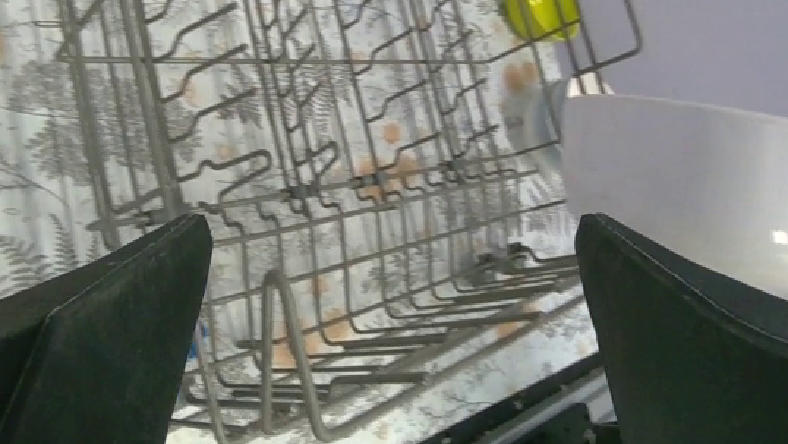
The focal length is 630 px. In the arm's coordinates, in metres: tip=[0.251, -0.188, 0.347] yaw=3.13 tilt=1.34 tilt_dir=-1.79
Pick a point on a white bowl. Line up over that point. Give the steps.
White bowl: pixel (784, 201)
Where the gripper would land: (25, 322)
Error right in the picture ~ 0.081 m
Error up in the picture ~ 0.008 m
Picture right, in the arm's axes = (cos(yaw), sin(yaw)) = (cos(3.13), sin(3.13)) = (-1.000, 0.012)
Picture up, in the arm's axes = (-sin(yaw), cos(yaw)) = (-0.012, -1.000)
Move = error right * picture right + error up * picture up = 0.081 * (-1.000, 0.012) + 0.008 * (-0.012, -1.000) = (-0.081, -0.007) m
Target = tip + move = (0.251, -0.188) + (-0.081, -0.007) = (0.170, -0.195) m
Length of the move = sqrt((-0.081)**2 + (-0.007)**2) = 0.081 m
Lined up to begin with (within 0.02 m)? 0.081 >= 0.02, so no
